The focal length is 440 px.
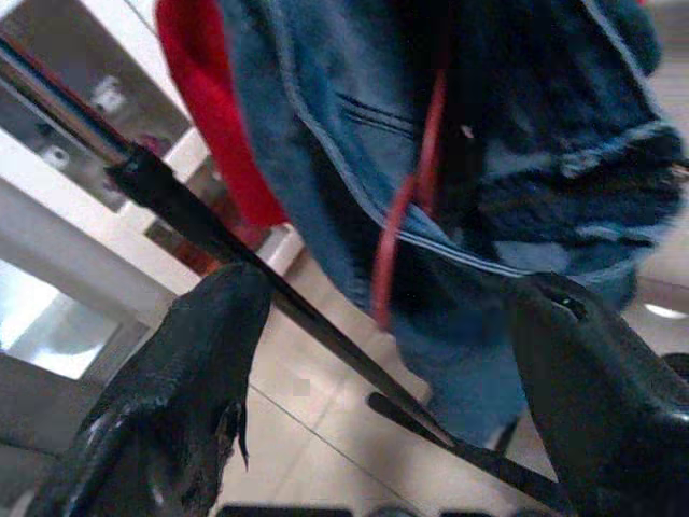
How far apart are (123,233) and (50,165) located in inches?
6.57

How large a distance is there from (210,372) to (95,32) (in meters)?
0.919

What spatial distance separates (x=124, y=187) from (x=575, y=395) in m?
0.265

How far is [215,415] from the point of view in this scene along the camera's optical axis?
2.71 inches

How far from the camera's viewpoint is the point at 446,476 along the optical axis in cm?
80.0

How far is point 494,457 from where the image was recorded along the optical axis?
766mm

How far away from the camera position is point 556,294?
0.268 ft

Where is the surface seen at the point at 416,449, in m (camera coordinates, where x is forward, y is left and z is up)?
(0.848, -0.128, -0.361)

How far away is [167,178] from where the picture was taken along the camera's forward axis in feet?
0.899

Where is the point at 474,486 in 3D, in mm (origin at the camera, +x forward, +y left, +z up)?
(773, -218, -393)

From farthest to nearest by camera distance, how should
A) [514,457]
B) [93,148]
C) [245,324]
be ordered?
1. [514,457]
2. [93,148]
3. [245,324]

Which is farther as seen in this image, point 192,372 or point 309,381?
point 309,381

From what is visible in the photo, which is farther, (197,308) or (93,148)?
(93,148)

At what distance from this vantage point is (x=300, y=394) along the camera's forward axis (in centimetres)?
103.0

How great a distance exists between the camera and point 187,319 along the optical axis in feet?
0.232

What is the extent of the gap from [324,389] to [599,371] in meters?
0.983

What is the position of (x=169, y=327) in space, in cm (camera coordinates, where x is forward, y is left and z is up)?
(7.0, 2.8, -1.1)

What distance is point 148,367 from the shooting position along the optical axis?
0.201ft

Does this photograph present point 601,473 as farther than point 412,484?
No

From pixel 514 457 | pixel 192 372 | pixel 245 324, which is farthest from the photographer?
pixel 514 457

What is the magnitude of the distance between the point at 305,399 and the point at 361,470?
0.212 m

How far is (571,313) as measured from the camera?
0.251ft
